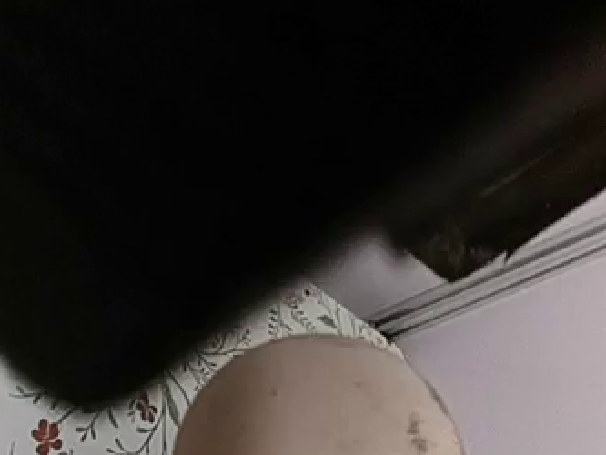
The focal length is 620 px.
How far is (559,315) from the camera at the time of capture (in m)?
0.628

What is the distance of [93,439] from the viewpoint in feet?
0.982

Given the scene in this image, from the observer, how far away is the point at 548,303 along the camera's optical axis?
64.4 cm

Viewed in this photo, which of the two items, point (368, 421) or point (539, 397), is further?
point (539, 397)

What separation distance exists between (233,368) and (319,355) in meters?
0.011

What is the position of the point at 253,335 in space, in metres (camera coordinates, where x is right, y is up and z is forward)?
(-0.037, -0.082, 0.464)

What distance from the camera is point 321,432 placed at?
70 millimetres

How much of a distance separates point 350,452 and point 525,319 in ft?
2.083

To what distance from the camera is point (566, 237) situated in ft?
2.108

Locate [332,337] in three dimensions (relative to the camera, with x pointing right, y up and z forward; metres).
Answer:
(0.004, -0.014, 0.076)

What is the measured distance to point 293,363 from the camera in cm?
7.4

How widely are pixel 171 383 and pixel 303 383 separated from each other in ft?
1.041

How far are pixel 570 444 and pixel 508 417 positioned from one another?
76 mm

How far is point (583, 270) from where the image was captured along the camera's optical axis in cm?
63.6

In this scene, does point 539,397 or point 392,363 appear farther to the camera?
point 539,397

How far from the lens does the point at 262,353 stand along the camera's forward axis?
0.246 feet

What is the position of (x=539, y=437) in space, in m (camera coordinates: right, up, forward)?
(0.241, -0.210, 0.573)

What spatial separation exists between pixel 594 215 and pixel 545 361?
0.550 ft

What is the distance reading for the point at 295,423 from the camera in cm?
7.1
